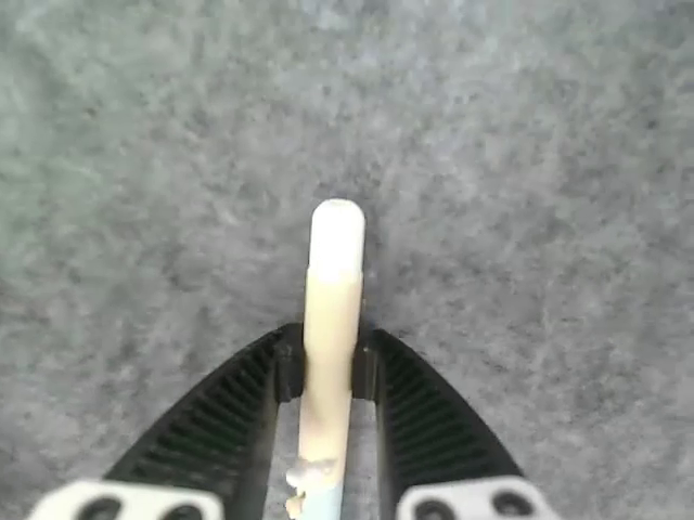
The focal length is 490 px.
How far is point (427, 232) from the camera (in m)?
0.115
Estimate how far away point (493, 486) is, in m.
0.077
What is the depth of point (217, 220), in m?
0.111
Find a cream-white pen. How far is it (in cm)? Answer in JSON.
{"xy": [333, 294], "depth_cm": 11.6}
